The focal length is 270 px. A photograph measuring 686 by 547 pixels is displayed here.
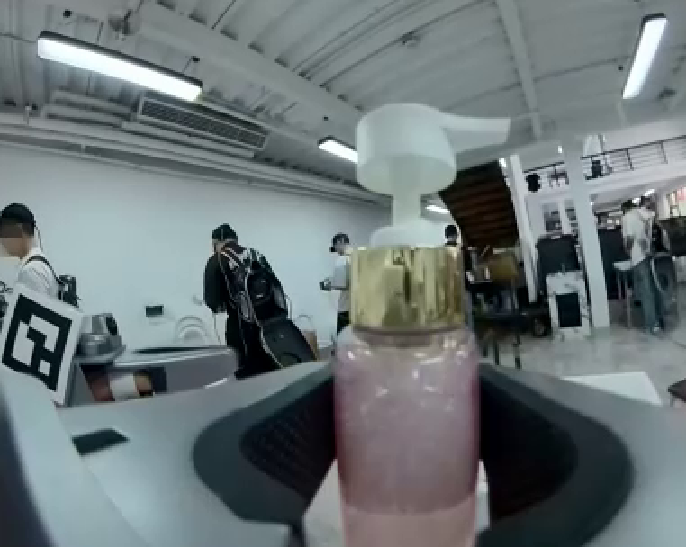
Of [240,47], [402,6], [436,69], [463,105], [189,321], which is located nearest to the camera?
[402,6]

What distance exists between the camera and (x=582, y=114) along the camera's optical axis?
2300mm

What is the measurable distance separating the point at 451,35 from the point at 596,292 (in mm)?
3488

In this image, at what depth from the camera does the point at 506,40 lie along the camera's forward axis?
1.406 metres

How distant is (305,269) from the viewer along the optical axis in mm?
4082

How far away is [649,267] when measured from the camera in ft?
5.789

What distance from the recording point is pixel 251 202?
350.0 centimetres

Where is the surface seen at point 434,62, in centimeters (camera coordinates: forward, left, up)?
(179.1, -70.2, 180.6)

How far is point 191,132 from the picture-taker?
2351 mm

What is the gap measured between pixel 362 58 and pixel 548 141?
2.873 m

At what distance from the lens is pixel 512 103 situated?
229.1 cm

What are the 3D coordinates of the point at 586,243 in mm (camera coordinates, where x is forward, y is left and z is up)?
(2606, -3108, 283)

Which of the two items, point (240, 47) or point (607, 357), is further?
point (607, 357)

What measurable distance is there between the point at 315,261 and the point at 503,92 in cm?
340.7

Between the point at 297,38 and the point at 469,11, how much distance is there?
126.3 centimetres

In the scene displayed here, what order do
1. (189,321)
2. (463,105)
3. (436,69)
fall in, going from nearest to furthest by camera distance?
(436,69) → (463,105) → (189,321)

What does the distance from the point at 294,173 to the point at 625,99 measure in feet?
15.054

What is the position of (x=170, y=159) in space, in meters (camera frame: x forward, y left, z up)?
(2.463, 1.771, 1.048)

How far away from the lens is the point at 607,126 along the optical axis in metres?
2.158

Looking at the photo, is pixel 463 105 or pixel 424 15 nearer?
pixel 424 15

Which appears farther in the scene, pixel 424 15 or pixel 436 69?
pixel 436 69

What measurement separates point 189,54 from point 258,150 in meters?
1.346

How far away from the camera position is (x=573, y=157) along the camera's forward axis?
8.418 feet
